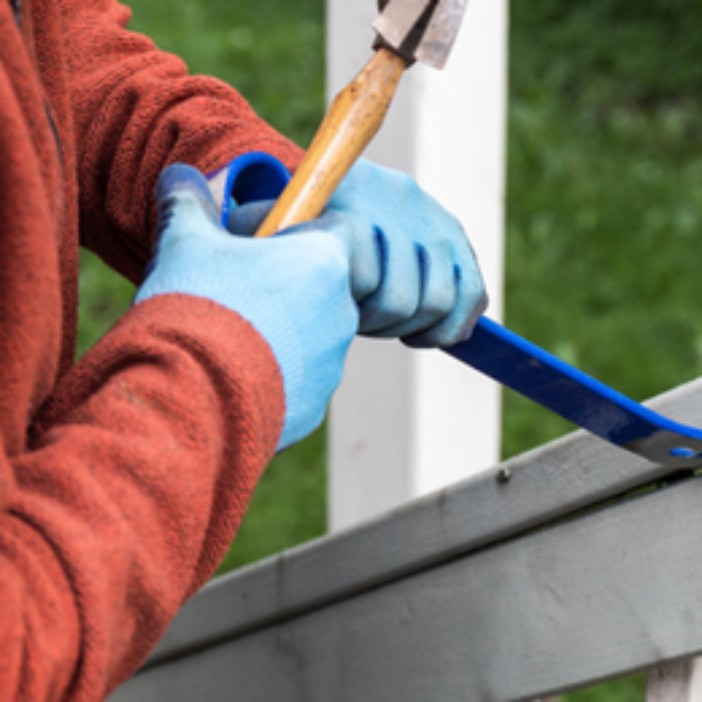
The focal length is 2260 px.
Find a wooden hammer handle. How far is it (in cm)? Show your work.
Pixel: (338, 141)
Edge pixels: (265, 236), (395, 52)
Size in the image = √((395 - 265)² + (236 - 52)²) = 225 px
True size ≈ 12.5 cm
Distance from the camera = focal length · true size / size in the image = 2260 · 12.5 / 225 = 125.6 cm
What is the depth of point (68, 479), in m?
1.10
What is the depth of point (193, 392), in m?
1.14
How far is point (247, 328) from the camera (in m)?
1.18
